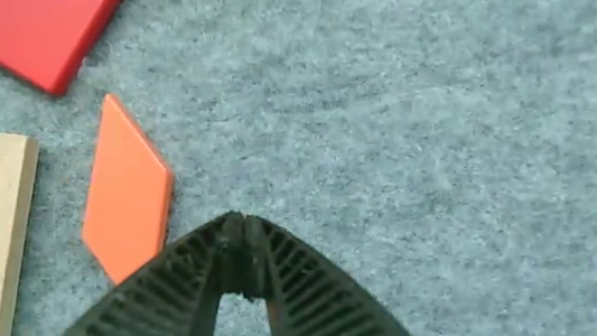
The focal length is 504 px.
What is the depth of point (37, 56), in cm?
17.5
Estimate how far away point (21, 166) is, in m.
0.17
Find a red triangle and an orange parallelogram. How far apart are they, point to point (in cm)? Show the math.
Red triangle: at (40, 3), depth ≈ 17.8 cm
Orange parallelogram: at (128, 187), depth ≈ 17.2 cm
Offset across the image ≈ 7.2 cm
Depth offset = 17.8 - 17.2 = 0.6 cm
Distance = √(offset across the image² + depth offset²) = √(7.2² + 0.6²) = 7.2 cm
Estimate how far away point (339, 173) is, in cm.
17.2
